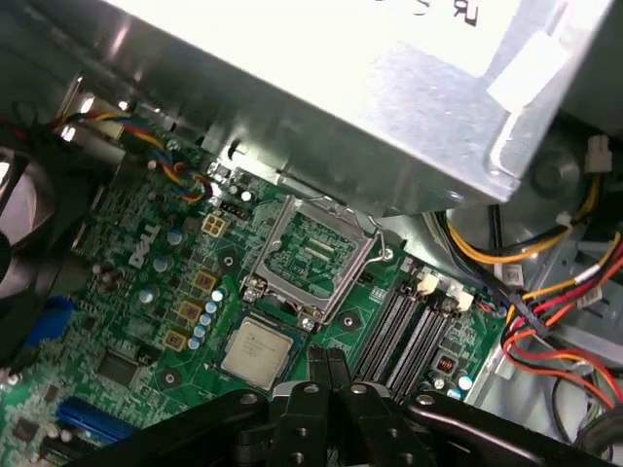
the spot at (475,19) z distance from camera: 7.2 centimetres
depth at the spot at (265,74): 7.3 centimetres
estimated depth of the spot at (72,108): 17.8 centimetres
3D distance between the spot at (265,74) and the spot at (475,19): 4.1 centimetres
